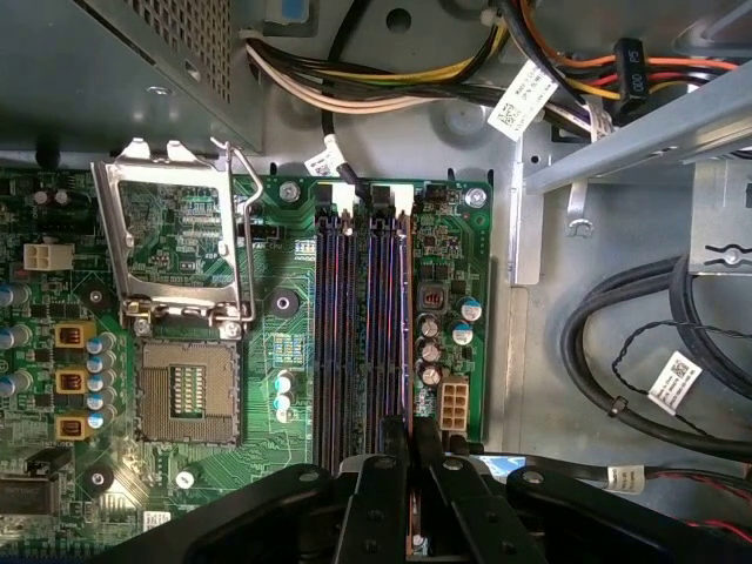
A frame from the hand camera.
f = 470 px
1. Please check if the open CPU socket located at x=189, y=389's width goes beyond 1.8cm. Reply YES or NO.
YES
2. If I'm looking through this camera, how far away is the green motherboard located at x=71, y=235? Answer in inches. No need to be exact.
Looks like 7in.
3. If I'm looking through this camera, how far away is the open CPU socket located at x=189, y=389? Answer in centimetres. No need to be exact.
Approximately 18cm.
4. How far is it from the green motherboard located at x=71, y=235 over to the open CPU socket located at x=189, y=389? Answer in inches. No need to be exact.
Somewhere around 3in.
